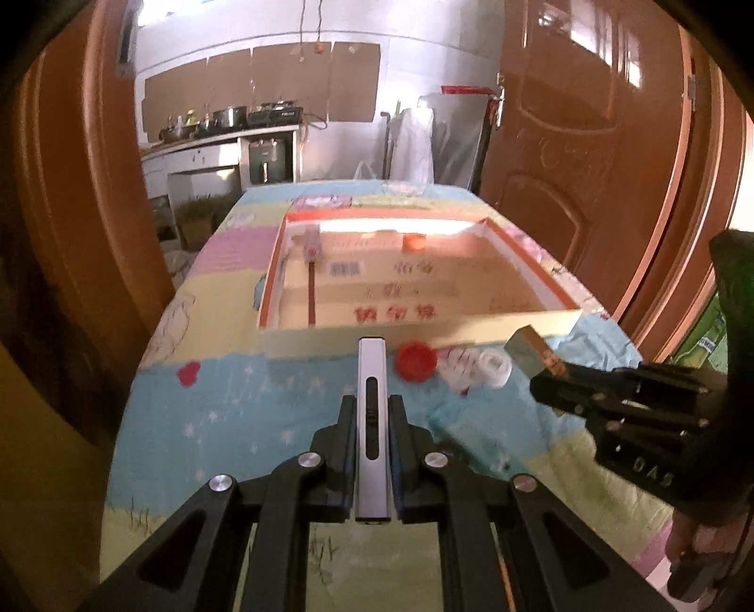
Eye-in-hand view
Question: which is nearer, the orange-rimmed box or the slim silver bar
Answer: the slim silver bar

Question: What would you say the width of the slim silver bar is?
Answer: 1.0 cm

